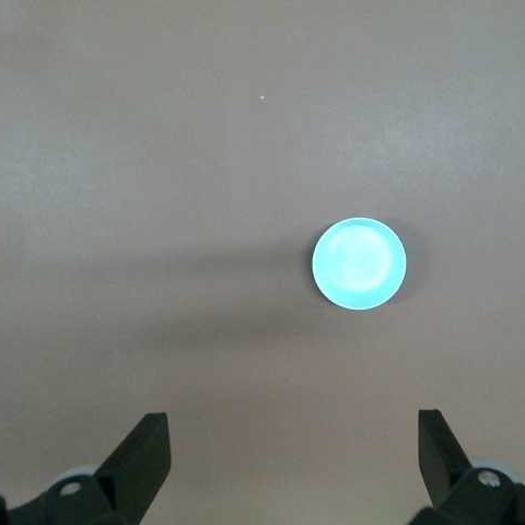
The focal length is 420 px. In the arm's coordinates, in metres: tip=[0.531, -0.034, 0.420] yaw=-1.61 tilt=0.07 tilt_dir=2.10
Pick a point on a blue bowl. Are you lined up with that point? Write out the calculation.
Blue bowl: pixel (359, 259)
Where the gripper would land: (330, 259)
Offset right in the image ~ 0.040 m
Offset up in the image ~ 0.000 m
Image right, in the arm's axes = (cos(yaw), sin(yaw)) = (cos(-1.61), sin(-1.61)) = (-0.039, -0.999)
Image up, in the arm's axes = (-sin(yaw), cos(yaw)) = (0.999, -0.039)
Move = offset right * image right + offset up * image up = 0.040 * (-0.039, -0.999) + 0.000 * (0.999, -0.039) = (-0.002, -0.040) m
New position = tip + move = (0.531, -0.034) + (-0.002, -0.040) = (0.529, -0.074) m
Length of the move = sqrt((-0.002)**2 + (-0.040)**2) = 0.040 m
Lined up (within 0.02 m)? 0.040 >= 0.02, so no
